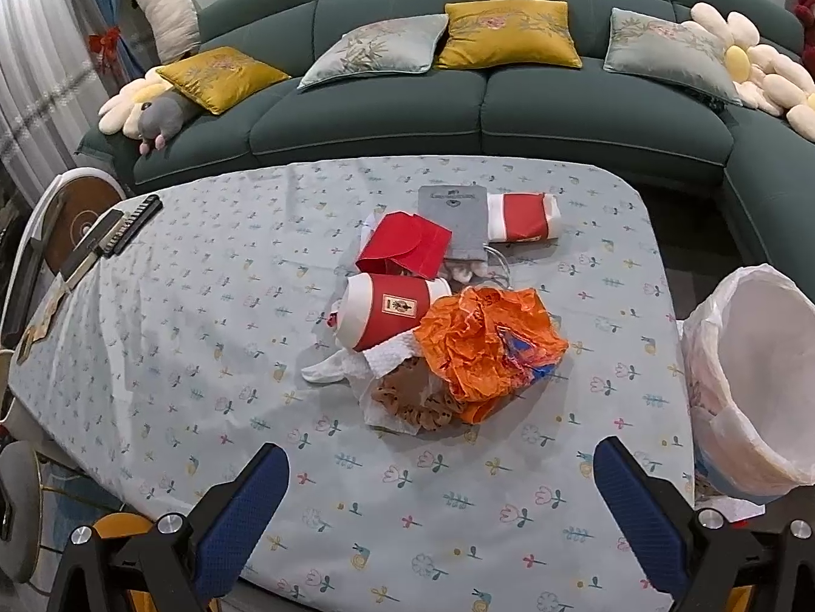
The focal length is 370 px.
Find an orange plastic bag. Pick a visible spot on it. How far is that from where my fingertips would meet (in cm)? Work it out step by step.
Where the fingertips would meet: at (437, 430), depth ≈ 13.1 cm
Orange plastic bag: at (489, 340), depth ≈ 25.9 cm
Ahead = object depth - fingertip depth = 25.9 - 13.1 = 12.8 cm
Right of the fingertips ≈ 3.6 cm
Down from the fingertips ≈ -3.0 cm
Straight-line distance = √(ahead² + right² + down²) = √(12.8² + 3.6² + (-3.0)²) = 13.6 cm
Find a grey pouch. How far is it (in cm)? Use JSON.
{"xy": [458, 208], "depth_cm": 38.3}
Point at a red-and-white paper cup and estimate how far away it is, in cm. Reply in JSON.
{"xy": [515, 216], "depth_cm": 39.1}
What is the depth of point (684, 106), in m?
0.711
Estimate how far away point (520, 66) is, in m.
0.857
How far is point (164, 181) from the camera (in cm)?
104.4
